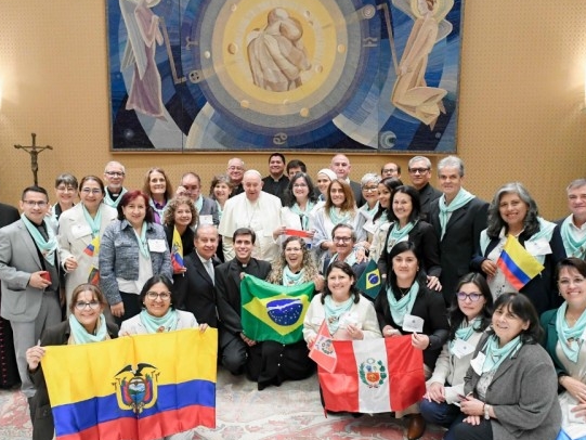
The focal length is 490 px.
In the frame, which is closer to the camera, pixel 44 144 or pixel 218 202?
pixel 218 202

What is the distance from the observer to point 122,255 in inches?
150

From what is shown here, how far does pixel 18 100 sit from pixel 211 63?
2701 millimetres

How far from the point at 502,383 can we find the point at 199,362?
5.98 feet

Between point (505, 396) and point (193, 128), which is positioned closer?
point (505, 396)

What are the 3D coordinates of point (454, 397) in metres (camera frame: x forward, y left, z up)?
(2.95, -0.99, -1.09)

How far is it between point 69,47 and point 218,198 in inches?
127

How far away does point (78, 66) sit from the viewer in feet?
21.6

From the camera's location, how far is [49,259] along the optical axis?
3822 millimetres

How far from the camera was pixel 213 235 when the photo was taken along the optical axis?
4164 mm

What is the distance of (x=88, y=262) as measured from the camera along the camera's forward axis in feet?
13.4

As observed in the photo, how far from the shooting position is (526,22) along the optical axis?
607 centimetres

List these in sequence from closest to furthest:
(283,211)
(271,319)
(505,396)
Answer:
(505,396) < (271,319) < (283,211)

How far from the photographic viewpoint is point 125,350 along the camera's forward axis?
2.98 metres

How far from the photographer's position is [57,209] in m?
4.99

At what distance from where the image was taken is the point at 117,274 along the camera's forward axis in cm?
385

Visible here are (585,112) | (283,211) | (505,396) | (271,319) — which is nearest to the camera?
(505,396)

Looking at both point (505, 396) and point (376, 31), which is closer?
point (505, 396)

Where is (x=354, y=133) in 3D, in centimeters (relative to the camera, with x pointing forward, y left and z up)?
(631, -79, 110)

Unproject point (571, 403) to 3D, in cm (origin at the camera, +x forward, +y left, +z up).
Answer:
(270, -156, -103)

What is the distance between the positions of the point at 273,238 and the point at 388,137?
2343 mm

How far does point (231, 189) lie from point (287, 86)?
169 centimetres

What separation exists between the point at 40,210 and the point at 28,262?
410 mm
